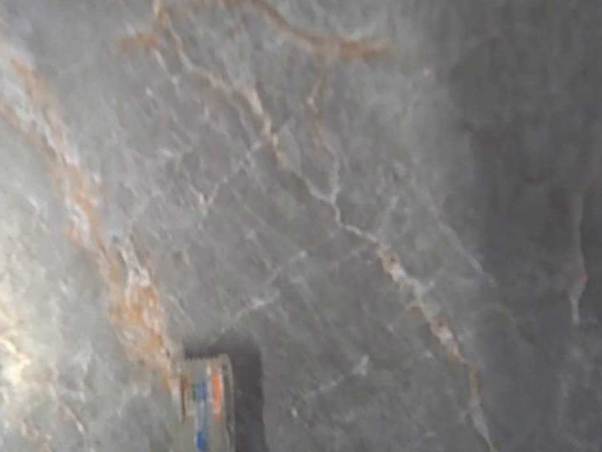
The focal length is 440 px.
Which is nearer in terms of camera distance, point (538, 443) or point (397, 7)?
point (397, 7)

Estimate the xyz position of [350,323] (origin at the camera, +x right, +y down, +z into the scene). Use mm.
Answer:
(9, 19, 90)

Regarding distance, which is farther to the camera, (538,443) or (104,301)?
(538,443)

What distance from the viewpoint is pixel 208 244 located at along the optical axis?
8.1 centimetres

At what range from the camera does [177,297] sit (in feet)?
0.269

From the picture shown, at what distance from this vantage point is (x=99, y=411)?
0.082 metres

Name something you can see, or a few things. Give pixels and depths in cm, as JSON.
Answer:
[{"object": "grey plug", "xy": [205, 420], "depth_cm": 7.9}]

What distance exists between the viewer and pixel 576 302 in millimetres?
98

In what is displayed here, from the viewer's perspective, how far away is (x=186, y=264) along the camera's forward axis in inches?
3.20

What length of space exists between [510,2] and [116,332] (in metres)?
0.088

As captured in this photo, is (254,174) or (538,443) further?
(538,443)

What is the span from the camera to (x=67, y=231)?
0.248 ft

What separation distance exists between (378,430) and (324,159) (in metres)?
0.055

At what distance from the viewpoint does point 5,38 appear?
0.224 feet

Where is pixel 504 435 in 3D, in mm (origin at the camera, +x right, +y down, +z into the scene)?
(41, 42, 101)

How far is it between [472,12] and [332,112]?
0.087 feet

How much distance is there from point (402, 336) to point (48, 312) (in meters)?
0.071

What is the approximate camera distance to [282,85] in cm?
8.0
